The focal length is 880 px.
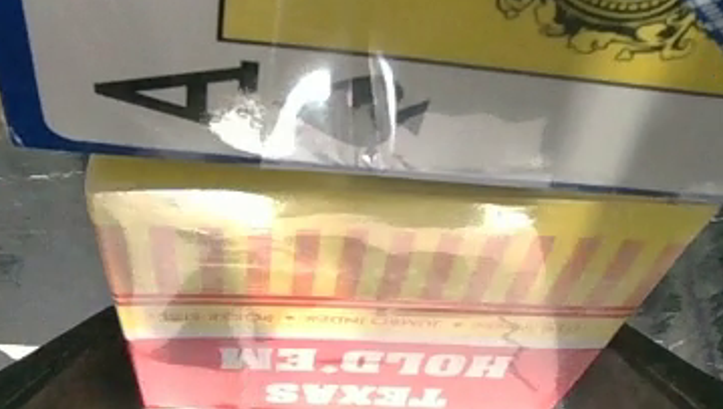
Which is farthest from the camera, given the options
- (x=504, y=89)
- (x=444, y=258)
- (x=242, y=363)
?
(x=242, y=363)

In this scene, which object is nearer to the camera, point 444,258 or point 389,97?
point 389,97

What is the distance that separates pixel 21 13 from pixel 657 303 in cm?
12.2

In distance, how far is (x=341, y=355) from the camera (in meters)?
0.12

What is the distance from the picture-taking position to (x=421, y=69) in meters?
0.07

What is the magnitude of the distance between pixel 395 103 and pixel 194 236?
29 mm

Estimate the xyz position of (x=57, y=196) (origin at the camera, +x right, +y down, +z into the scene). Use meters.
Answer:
(-0.042, -0.001, 0.121)

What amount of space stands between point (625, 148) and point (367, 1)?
30 mm

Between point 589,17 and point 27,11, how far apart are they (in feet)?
0.14

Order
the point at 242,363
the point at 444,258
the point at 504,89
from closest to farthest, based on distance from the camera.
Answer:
the point at 504,89
the point at 444,258
the point at 242,363

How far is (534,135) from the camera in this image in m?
0.08

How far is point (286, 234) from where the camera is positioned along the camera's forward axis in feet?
0.30

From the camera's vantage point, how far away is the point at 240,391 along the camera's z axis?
0.13m

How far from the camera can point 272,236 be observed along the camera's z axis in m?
0.09

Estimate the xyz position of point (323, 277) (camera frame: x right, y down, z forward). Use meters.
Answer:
(-0.004, 0.008, 0.100)

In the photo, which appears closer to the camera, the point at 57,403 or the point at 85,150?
the point at 85,150

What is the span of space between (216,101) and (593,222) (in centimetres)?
4.2

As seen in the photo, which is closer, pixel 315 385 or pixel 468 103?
pixel 468 103

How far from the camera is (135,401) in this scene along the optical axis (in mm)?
142

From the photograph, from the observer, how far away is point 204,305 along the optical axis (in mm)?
105

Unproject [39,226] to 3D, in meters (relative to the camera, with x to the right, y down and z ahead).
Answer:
(-0.047, 0.003, 0.128)

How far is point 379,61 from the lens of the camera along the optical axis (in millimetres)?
70
